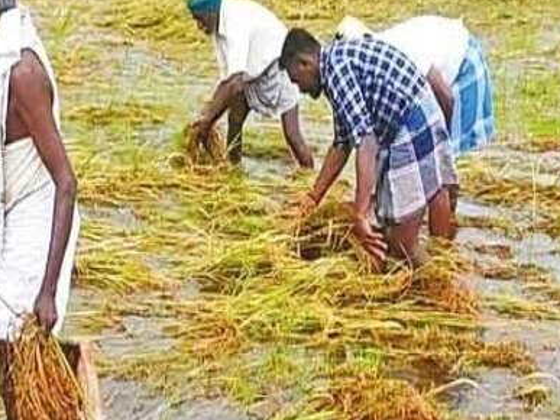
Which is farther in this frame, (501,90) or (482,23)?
(482,23)

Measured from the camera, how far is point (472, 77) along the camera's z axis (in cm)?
735

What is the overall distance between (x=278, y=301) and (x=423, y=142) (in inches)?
31.6

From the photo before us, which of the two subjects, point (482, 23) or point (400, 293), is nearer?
point (400, 293)

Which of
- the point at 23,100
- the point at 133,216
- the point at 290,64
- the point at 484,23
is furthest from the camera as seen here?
the point at 484,23

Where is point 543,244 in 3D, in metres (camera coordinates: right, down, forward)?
(1.13, 0.15, 7.61)

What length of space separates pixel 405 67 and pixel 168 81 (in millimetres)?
4743

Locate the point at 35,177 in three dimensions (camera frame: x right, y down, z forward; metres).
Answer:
(-0.66, -0.09, 4.72)

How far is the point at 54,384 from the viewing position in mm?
4582

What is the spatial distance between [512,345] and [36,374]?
223 cm

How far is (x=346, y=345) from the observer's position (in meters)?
6.18

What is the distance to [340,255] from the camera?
22.6 feet

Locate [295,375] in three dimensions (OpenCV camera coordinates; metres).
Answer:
(0.05, 0.56, 5.90)

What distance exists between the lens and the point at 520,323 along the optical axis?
257 inches

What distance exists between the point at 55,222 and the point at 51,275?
14 cm

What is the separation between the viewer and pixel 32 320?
182 inches

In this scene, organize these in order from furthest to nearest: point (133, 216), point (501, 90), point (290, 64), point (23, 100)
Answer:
point (501, 90)
point (133, 216)
point (290, 64)
point (23, 100)

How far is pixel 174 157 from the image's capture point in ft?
28.5

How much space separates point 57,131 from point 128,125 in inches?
198

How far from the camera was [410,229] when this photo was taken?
6.65 metres

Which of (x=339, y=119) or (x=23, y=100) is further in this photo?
(x=339, y=119)

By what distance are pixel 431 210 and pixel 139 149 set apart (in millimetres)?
2374

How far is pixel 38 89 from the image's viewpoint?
4586 millimetres
